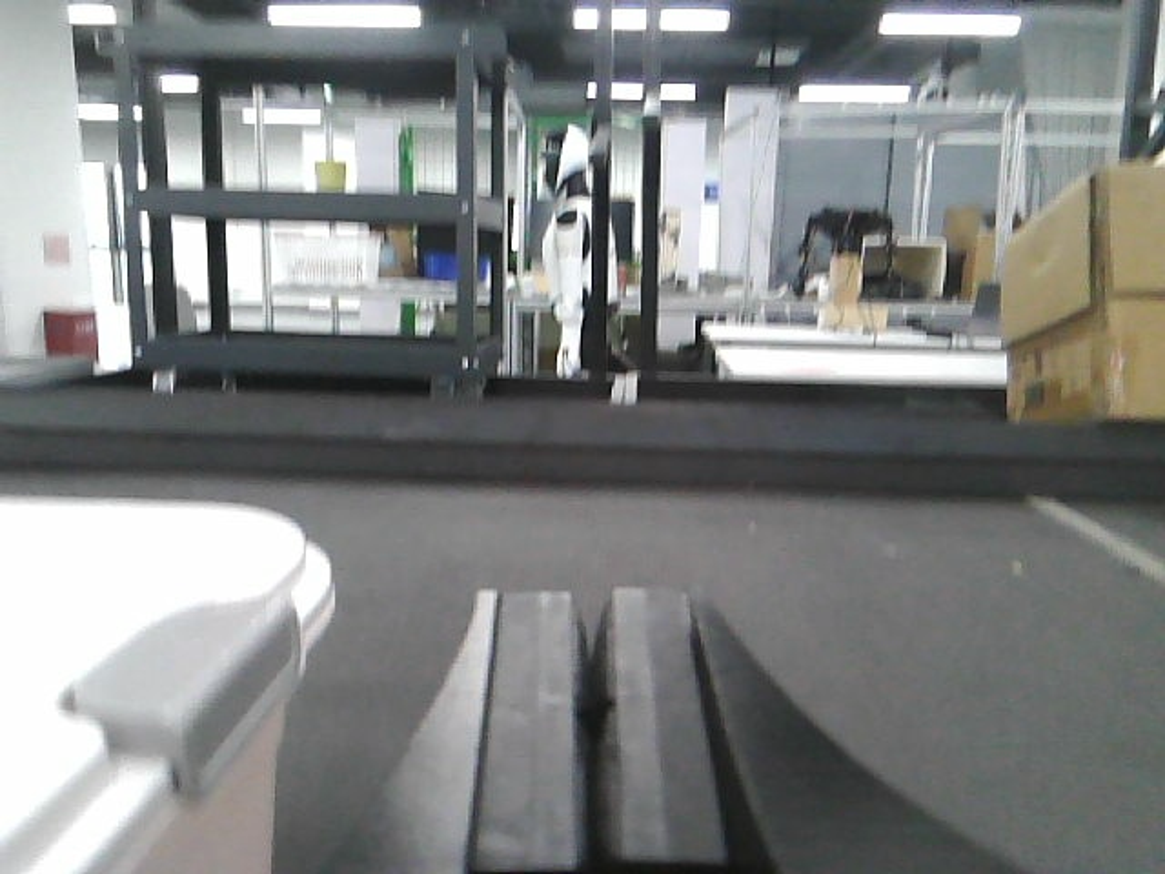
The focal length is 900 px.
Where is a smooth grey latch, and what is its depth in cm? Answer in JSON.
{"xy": [184, 692], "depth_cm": 21.9}
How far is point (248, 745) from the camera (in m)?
0.253
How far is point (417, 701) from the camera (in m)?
0.529
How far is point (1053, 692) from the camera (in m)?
0.551
